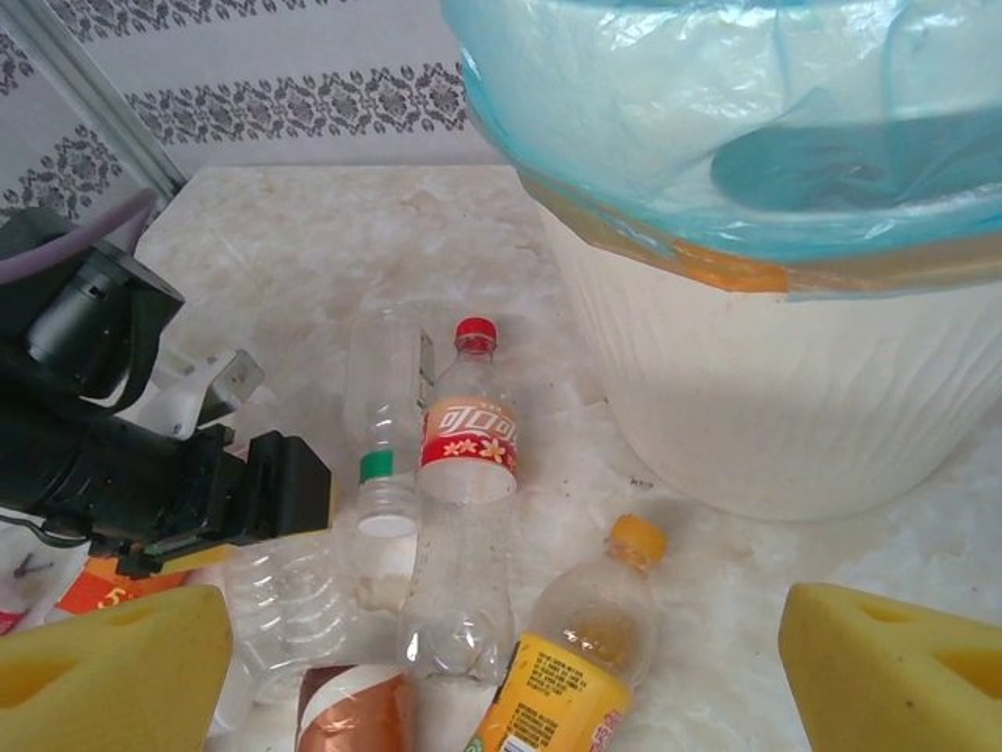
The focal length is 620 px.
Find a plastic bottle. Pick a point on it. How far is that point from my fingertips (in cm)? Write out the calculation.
Where the fingertips would meet: at (505, 615), depth: about 9.3 cm
Plastic bottle: at (586, 649), depth: about 28.9 cm
Ahead = object depth - fingertip depth = 28.9 - 9.3 = 19.6 cm
Right of the fingertips: about 3.9 cm
Down from the fingertips: about 9.0 cm
Straight-line distance = sqrt(ahead^2 + right^2 + down^2) = sqrt(19.6^2 + 3.9^2 + 9.0^2) = 21.9 cm
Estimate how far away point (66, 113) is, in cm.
71.6
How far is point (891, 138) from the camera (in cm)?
13.0
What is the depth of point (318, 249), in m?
0.63
